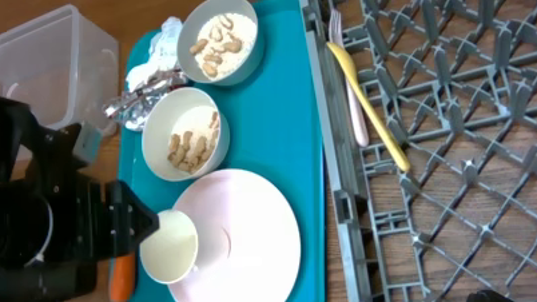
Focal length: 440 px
Input: Is it true that the cup is anywhere but the left half of the image?
[A] no
[B] yes
Output: A
Input: Which border of the image, left or right, is farther from the cup?
[A] right
[B] left
Output: A
